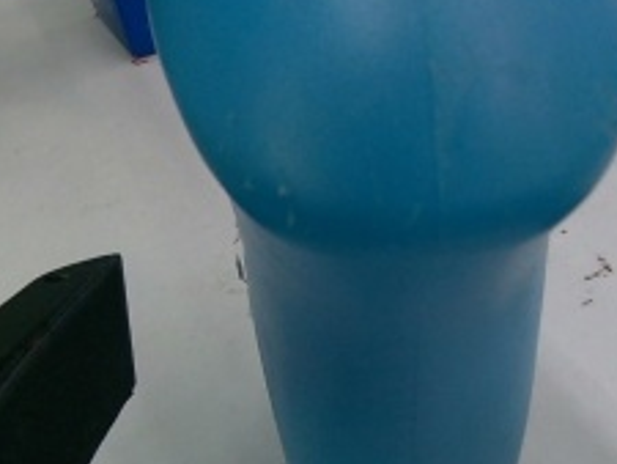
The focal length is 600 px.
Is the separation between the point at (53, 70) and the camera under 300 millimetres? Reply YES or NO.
NO.
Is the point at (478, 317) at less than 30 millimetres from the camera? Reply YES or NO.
NO.
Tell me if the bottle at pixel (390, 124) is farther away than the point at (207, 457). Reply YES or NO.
NO.
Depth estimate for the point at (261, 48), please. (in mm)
49
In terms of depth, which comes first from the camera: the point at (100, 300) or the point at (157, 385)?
point at (100, 300)
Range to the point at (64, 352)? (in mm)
77
